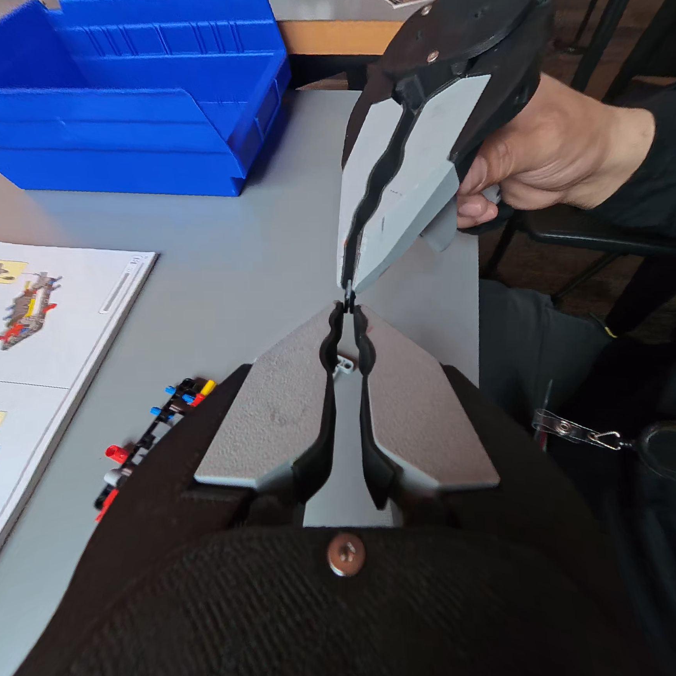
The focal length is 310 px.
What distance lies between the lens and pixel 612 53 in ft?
5.46

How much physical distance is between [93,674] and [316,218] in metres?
0.31

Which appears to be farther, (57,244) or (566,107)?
(57,244)

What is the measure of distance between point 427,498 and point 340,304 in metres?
0.09

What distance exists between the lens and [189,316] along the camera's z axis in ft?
0.86

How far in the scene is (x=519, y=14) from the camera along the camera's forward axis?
121mm

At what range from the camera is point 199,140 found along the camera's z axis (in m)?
0.27

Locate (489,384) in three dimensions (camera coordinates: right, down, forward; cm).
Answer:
(15.2, 4.7, 30.9)

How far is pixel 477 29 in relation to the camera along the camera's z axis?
13.1cm

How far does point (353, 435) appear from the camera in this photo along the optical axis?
20.3 centimetres

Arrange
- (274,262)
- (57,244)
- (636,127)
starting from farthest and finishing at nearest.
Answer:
(57,244) → (274,262) → (636,127)

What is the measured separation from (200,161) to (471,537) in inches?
13.52

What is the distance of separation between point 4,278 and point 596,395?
1.750 ft

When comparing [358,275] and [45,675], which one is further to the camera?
[358,275]

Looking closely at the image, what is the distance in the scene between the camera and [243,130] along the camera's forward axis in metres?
0.29

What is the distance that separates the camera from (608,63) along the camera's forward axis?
1.61m

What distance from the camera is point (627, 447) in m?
0.18

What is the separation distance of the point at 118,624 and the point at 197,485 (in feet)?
0.07

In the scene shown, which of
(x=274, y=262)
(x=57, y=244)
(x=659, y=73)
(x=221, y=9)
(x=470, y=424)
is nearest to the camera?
(x=470, y=424)

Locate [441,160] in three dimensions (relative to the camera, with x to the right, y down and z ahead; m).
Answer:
(0.042, -0.071, 0.124)

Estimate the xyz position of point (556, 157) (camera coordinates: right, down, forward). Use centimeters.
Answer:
(11.7, -9.6, 16.2)

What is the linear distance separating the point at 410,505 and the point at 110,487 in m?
0.20
